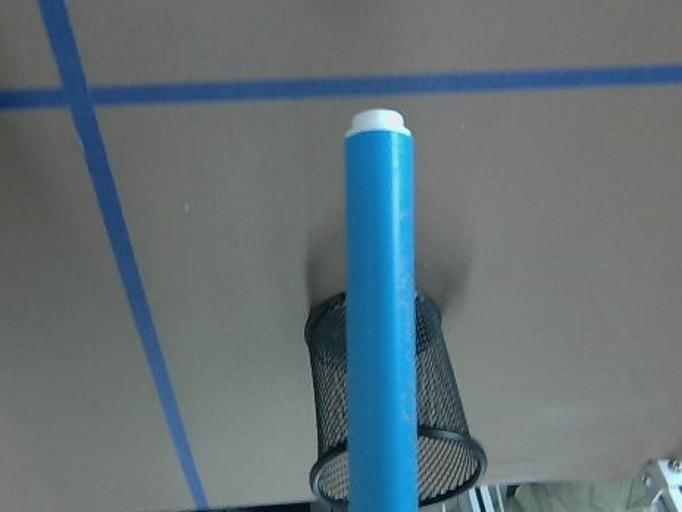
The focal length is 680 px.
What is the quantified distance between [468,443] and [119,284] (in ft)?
0.65

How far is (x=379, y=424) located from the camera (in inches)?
5.28

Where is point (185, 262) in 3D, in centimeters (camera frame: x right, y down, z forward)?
(-8.2, 0.3, 35.7)

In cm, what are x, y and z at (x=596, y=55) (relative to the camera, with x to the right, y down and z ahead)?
(11.0, -8.7, 29.4)

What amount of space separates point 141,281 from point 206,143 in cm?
10.0

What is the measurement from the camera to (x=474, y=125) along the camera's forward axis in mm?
314

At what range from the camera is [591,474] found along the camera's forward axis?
59.4 centimetres

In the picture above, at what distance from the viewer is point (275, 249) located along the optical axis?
0.36 meters

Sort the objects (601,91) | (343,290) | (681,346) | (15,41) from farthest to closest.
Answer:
1. (681,346)
2. (343,290)
3. (601,91)
4. (15,41)

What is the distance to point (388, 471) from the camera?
134mm

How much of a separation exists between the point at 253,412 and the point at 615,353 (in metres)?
0.25

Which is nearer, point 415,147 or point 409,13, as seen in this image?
point 409,13

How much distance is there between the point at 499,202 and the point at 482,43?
0.305 feet

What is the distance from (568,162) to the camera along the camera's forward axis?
336 mm

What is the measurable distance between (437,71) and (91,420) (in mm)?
326

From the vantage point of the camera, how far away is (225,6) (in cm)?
26.0

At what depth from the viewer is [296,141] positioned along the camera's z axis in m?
0.31

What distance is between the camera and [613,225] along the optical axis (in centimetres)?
37.2

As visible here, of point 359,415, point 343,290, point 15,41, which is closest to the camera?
point 359,415

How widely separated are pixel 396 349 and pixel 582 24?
0.683 ft

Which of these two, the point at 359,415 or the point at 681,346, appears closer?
the point at 359,415

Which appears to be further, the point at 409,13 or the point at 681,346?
the point at 681,346

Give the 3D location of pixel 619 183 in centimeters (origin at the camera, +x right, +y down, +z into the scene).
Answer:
(14.3, -3.7, 35.0)
